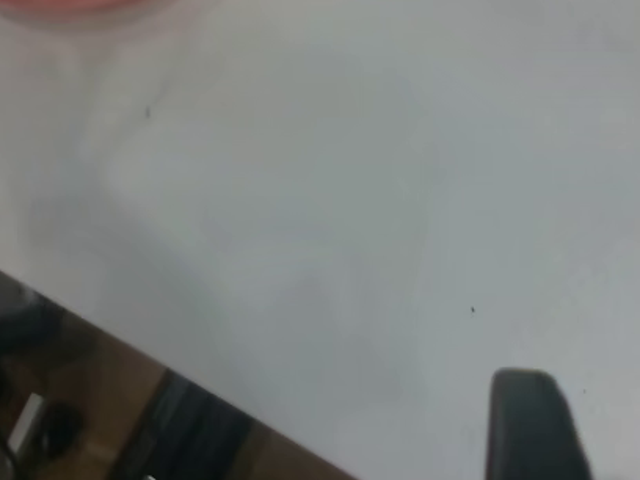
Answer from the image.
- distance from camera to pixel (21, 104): 49.6 centimeters.
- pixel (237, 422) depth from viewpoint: 123.1 centimeters.
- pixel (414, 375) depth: 40.8 centimeters.
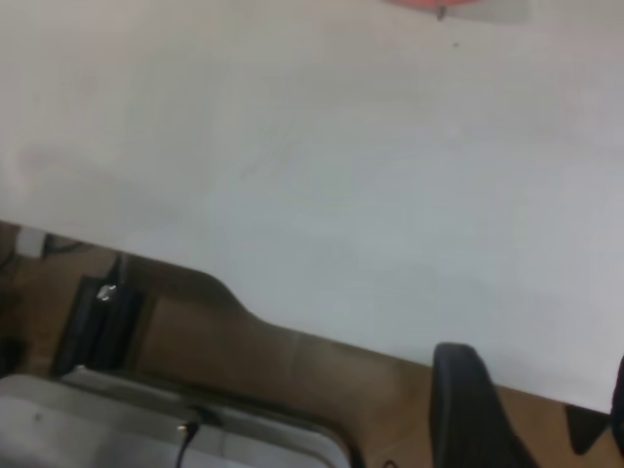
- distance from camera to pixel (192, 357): 121.4 centimeters.
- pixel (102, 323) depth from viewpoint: 122.4 centimeters.
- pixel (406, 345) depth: 42.6 centimeters.
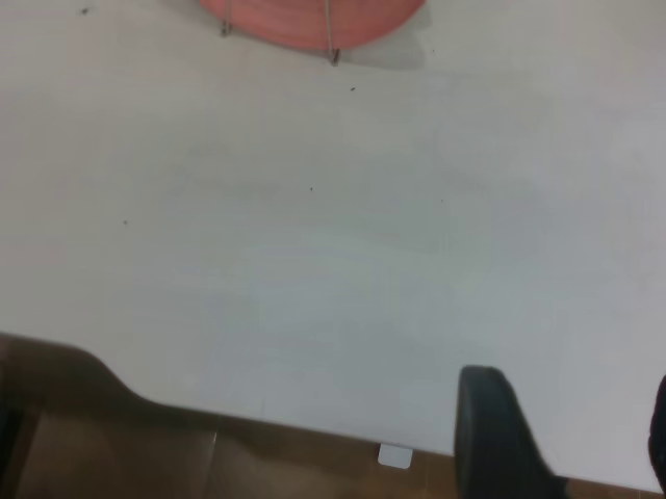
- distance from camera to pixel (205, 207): 43.2 centimeters.
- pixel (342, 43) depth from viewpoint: 46.8 centimeters.
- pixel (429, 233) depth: 43.8 centimeters.
